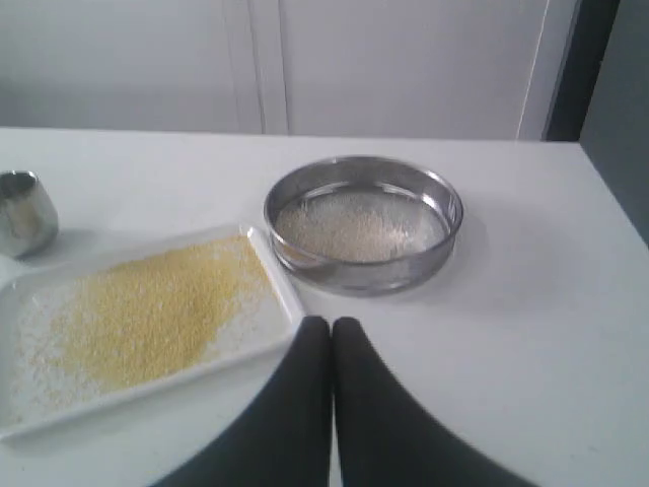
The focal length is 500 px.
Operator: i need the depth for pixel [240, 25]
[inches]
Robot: 41.9in
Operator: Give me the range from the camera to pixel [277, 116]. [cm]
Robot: 117.4cm
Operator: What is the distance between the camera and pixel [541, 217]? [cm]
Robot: 58.5cm
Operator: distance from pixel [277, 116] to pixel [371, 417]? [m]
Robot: 1.139m
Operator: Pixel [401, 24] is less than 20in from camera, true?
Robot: no
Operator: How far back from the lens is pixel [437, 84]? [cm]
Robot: 108.5cm
